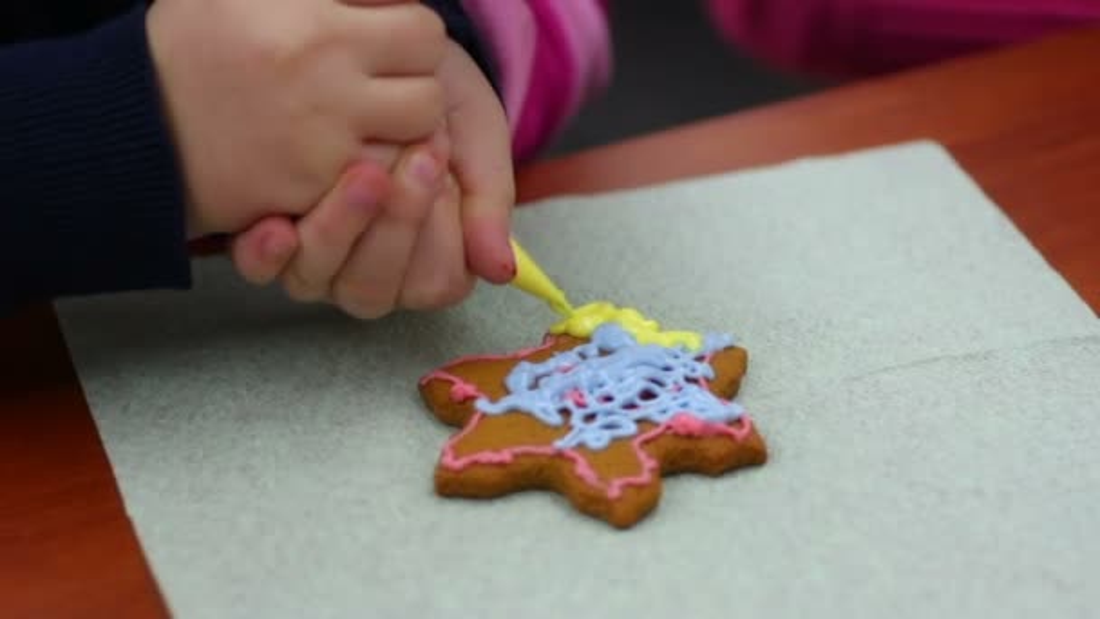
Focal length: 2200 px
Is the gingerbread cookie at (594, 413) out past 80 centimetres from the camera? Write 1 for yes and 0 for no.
0
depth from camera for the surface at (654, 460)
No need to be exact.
49 centimetres
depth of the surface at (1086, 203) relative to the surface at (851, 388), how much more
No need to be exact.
8 centimetres
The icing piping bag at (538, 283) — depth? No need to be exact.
55 centimetres
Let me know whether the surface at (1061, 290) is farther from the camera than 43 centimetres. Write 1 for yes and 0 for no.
1
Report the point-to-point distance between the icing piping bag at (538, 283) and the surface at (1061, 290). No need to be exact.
13 centimetres
